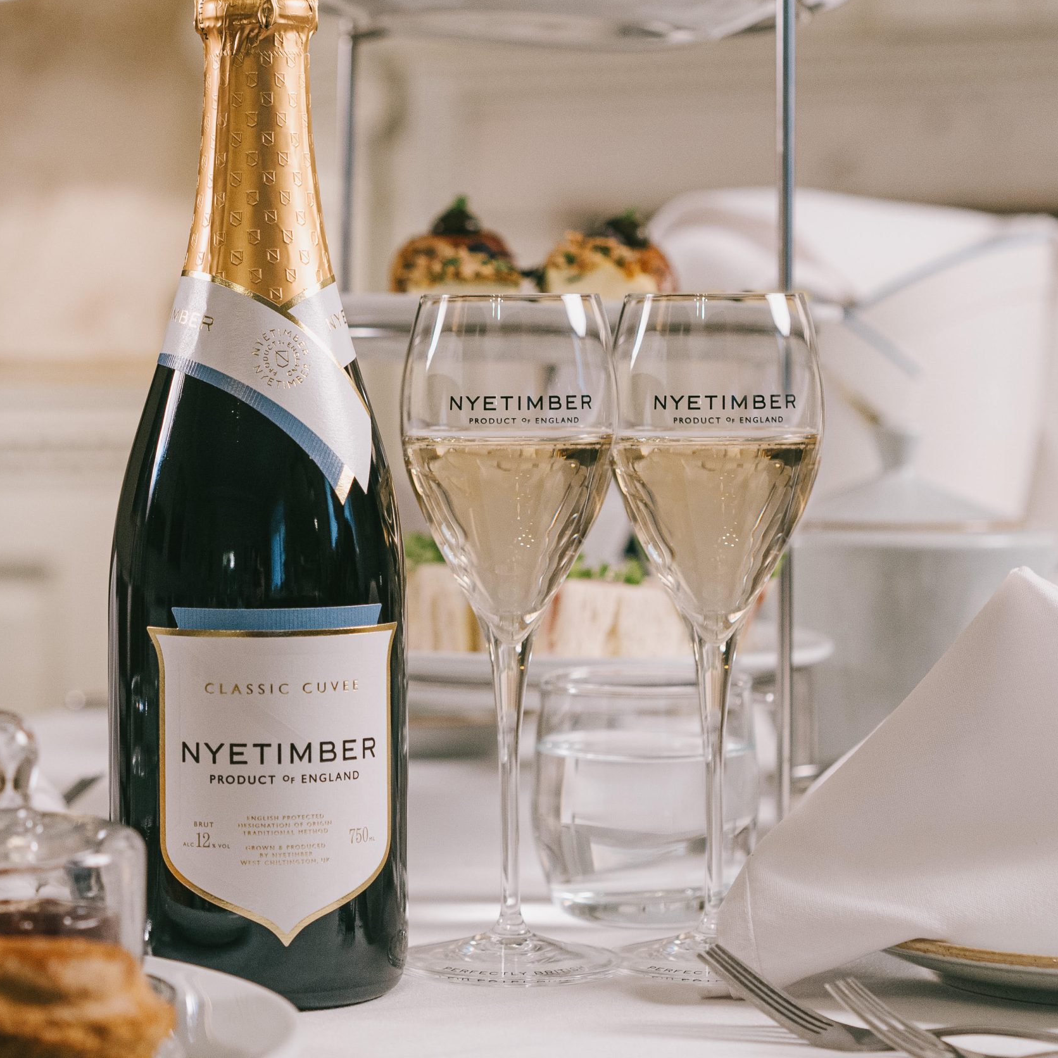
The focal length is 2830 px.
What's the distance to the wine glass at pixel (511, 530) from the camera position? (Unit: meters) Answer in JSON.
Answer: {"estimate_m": 0.852}
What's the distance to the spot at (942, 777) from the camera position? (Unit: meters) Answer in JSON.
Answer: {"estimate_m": 0.817}
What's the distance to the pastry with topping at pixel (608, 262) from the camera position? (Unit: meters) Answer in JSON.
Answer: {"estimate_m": 1.134}
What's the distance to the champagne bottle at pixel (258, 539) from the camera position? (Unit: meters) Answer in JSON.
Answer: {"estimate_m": 0.850}
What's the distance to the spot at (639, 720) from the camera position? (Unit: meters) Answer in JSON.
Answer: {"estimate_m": 0.918}
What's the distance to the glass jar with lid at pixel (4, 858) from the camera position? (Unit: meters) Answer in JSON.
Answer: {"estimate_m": 0.685}
